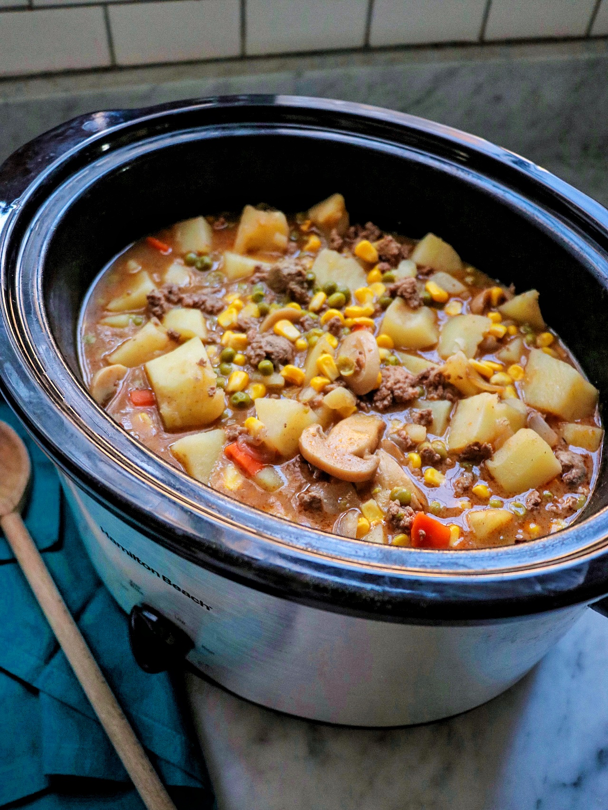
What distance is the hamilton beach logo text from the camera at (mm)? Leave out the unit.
434
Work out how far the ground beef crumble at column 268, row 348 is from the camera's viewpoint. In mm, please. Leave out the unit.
544
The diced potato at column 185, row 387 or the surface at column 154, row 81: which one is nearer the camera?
diced potato at column 185, row 387
